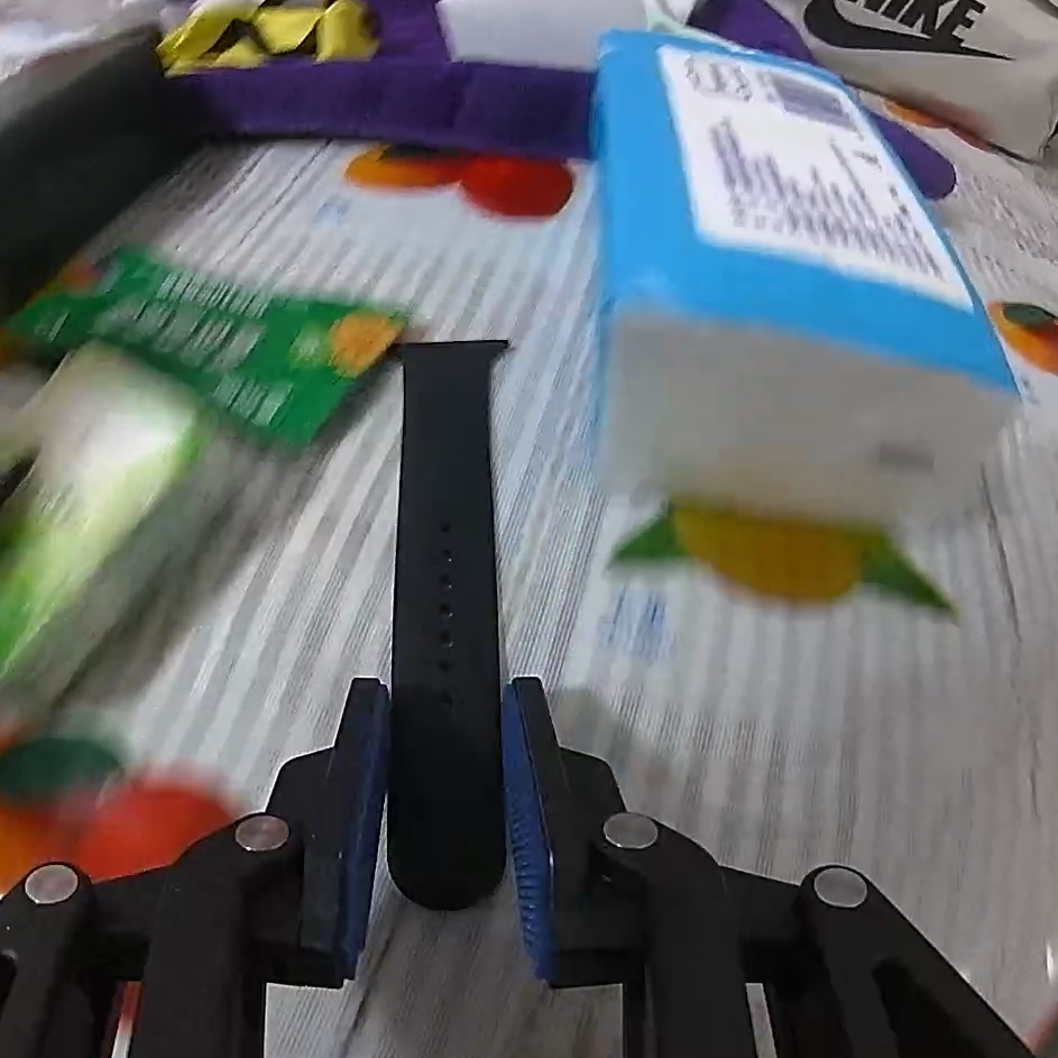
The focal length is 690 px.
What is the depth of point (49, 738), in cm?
12.4
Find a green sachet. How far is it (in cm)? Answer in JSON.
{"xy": [272, 361], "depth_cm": 16.8}
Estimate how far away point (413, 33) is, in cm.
32.0
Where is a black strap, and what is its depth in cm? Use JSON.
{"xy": [445, 818], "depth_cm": 11.4}
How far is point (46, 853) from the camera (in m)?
0.111
